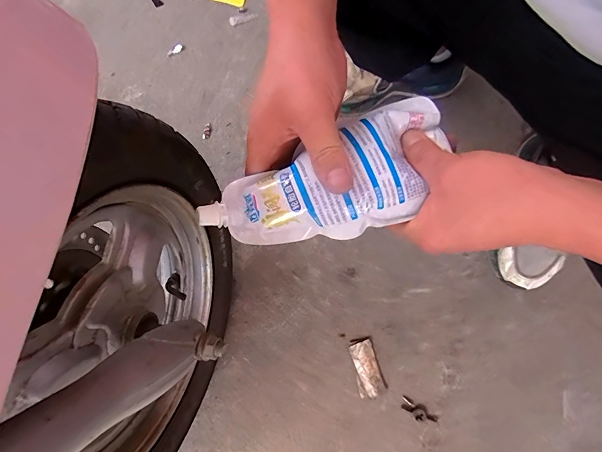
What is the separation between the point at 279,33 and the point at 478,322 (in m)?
0.476

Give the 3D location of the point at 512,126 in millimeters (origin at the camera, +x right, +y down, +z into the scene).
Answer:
(354, -167, 590)

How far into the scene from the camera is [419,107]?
0.269 metres

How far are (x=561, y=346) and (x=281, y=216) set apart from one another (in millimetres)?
494

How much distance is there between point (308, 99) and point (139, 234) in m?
0.205

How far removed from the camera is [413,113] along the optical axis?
0.267 metres

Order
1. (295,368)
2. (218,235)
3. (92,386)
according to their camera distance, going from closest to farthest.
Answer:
(92,386) < (218,235) < (295,368)

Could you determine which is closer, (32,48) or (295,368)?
(32,48)

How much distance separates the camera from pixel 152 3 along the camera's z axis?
0.619 m

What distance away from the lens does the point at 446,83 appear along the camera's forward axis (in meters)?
0.562

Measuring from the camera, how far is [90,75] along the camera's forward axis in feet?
0.690

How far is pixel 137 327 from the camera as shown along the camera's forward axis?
29.9 centimetres

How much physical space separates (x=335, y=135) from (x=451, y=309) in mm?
401

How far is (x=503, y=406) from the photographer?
0.477 m

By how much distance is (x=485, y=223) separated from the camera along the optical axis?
218 millimetres

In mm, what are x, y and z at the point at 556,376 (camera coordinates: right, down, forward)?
(355, 209, 488)

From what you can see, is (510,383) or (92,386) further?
(510,383)

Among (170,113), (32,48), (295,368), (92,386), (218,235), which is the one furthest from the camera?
(170,113)

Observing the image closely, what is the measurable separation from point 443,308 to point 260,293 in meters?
0.271

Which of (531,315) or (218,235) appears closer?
(218,235)

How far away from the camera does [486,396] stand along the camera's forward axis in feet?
1.581

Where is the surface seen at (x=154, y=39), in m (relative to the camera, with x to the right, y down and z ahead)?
(-0.254, -0.321, 0.606)

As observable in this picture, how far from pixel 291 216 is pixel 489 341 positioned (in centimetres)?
41.1
